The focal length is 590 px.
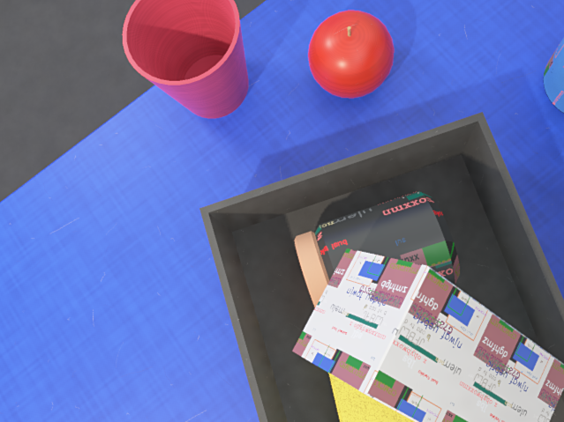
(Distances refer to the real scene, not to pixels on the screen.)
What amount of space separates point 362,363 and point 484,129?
0.19 m

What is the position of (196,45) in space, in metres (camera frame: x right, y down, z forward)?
(-0.071, -0.138, 0.490)

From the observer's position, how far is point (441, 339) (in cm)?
29.1

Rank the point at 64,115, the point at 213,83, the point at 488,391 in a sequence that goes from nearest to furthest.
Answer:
the point at 488,391 < the point at 213,83 < the point at 64,115

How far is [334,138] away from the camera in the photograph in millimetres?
478

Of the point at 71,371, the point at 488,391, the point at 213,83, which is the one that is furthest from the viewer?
the point at 71,371

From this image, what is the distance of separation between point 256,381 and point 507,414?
0.15 m

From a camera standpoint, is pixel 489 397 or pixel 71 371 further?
pixel 71 371

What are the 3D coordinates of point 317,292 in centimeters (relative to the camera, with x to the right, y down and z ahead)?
(2.3, 5.3, 38.6)

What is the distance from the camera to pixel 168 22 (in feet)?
1.49

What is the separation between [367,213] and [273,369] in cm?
14.1

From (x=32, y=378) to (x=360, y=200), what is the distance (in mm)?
298

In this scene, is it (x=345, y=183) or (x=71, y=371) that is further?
(x=71, y=371)

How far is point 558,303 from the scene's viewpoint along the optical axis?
357 millimetres

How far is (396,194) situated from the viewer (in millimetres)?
458

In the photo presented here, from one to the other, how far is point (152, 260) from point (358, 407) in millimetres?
199

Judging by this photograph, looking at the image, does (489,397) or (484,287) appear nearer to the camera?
(489,397)

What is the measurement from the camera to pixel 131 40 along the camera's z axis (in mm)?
424

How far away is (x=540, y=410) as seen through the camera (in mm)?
326

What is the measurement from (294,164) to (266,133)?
0.119 feet

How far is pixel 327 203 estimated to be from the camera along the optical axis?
0.46m

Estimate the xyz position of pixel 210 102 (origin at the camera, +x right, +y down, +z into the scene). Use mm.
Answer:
(-55, -84, 453)

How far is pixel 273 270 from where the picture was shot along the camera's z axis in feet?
1.51
